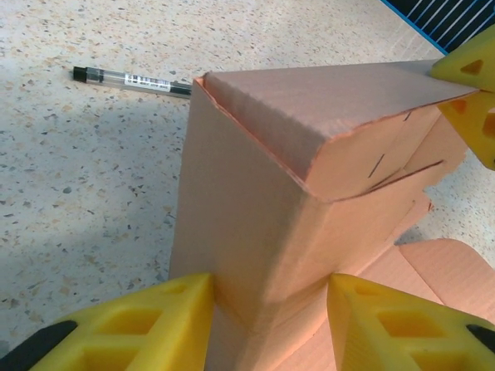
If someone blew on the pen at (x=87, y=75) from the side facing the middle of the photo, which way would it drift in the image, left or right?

left

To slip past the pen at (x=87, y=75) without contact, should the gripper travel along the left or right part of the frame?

right

